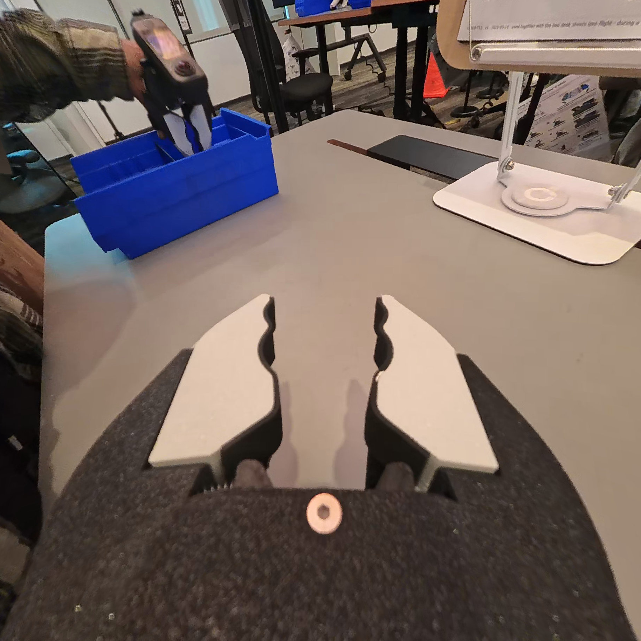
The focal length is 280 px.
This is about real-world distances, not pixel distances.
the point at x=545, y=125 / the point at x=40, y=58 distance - 172.1 cm
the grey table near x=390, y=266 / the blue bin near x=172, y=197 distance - 32.3 cm
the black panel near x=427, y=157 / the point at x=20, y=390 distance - 64.4 cm
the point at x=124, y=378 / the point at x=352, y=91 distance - 483.3 cm
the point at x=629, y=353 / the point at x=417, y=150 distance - 46.8 cm
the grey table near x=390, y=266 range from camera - 33.4 cm
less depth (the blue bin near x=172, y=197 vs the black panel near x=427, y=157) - the blue bin
